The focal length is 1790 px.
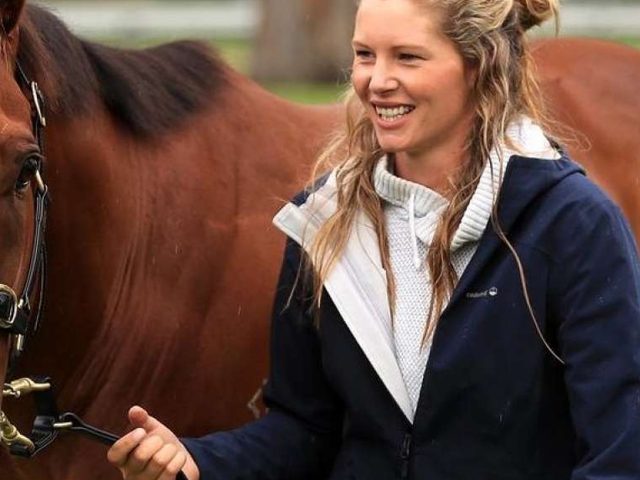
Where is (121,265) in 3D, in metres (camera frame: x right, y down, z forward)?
(-0.39, 0.05, 3.51)

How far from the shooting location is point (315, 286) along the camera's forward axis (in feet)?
10.6

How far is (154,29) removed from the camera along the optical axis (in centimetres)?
2853

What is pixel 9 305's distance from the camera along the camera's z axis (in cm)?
291

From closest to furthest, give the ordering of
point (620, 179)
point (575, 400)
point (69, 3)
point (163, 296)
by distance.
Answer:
point (575, 400), point (163, 296), point (620, 179), point (69, 3)

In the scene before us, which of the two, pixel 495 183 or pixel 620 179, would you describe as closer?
pixel 495 183

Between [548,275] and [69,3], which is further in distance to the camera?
[69,3]

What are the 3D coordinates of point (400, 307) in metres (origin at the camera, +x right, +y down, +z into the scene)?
(0.14, 0.12, 3.11)

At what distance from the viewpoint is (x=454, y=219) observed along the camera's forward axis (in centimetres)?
304

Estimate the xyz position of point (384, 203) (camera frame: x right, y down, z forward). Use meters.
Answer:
(0.12, -0.06, 3.18)

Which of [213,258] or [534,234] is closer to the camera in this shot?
[534,234]

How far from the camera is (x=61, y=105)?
328cm

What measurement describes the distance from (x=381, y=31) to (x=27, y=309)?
2.49 ft

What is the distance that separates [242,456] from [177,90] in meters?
0.92

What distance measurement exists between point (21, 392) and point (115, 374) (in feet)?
1.10

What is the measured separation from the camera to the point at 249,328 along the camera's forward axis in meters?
3.72

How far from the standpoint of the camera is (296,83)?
72.9 ft

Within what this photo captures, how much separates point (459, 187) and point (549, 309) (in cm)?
26

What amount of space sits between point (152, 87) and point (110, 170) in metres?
0.34

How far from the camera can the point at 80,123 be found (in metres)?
3.34

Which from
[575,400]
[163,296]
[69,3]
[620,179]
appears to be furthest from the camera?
[69,3]

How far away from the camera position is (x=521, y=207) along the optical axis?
3.00m

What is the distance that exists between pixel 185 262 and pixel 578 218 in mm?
974
